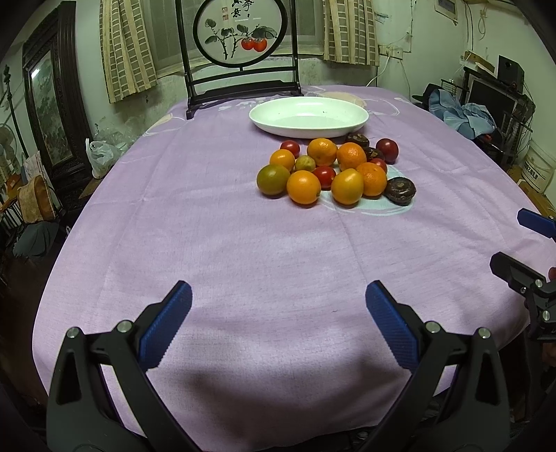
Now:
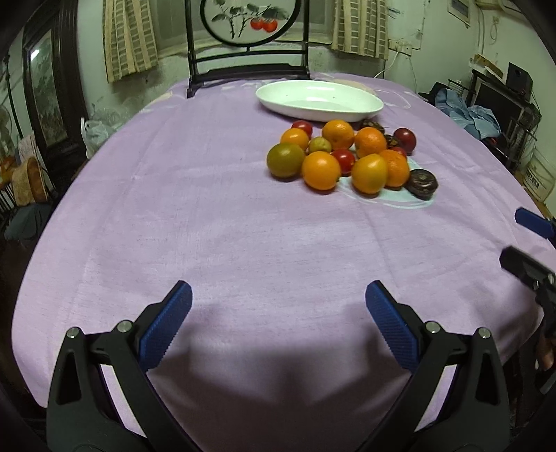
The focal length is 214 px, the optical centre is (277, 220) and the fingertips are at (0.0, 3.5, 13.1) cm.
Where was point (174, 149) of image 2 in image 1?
[177, 173]
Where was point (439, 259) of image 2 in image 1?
[412, 259]
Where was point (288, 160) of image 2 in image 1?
[275, 180]
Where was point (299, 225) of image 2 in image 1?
[283, 236]
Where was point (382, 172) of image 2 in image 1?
[358, 185]
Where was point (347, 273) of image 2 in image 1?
[323, 275]
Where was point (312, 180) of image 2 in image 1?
[295, 196]
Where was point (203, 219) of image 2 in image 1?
[204, 235]
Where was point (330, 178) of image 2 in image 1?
[311, 193]
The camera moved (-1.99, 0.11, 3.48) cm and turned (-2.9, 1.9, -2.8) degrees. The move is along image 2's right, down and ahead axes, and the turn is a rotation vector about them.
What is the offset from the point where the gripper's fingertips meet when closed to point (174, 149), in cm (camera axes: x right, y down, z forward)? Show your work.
Same point in image 1: (177, 173)
Lens distortion: too large to triangulate
Depth by eye ≈ 27.2 cm
Right of the camera ≈ -14.9 cm
Down from the camera ≈ -10.3 cm
Offset = (right, down, depth) - fingertips = (-14.9, -10.3, 27.2) - (0.0, 3.5, 13.1) = (-14.9, -13.8, 14.1) cm
Between the fingers? no
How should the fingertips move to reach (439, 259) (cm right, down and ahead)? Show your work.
Same point in image 1: (412, 259)
Lens distortion: too large to triangulate
Depth by eye ≈ 15.0 cm
Right of the camera ≈ 14.6 cm
Down from the camera ≈ 3.5 cm
Offset = (right, down, depth) - fingertips = (14.6, 3.5, 15.0) - (0.0, 3.5, 13.1) = (14.6, 0.0, 1.9) cm
Between the fingers? no
